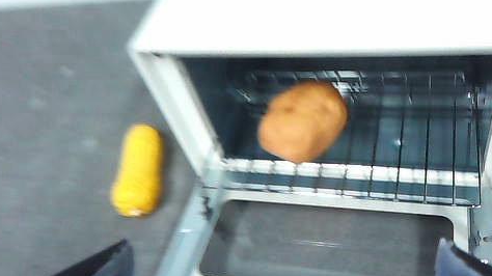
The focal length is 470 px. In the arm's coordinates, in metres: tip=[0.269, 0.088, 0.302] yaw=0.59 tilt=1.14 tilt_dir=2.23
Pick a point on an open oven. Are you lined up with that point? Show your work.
Open oven: pixel (388, 7)
Going straight down, the gripper lands: below the picture
Offset right in the picture ≈ 0.062 m
Offset up in the picture ≈ 0.250 m
Picture right, in the arm's axes = (cos(yaw), sin(yaw)) = (cos(0.59), sin(0.59)) = (0.831, 0.556)
Picture up, in the arm's axes = (-sin(yaw), cos(yaw)) = (-0.556, 0.831)
Move = offset right × picture right + offset up × picture up = 0.062 × (0.831, 0.556) + 0.250 × (-0.556, 0.831) = (-0.087, 0.242) m
Target = tip + move = (0.269, 0.088) + (-0.087, 0.242) = (0.182, 0.330) m
Length of the move = √((-0.087)² + 0.242²) = 0.257 m
Lined up (within 0.02 m)? 0.257 ≥ 0.02, so no
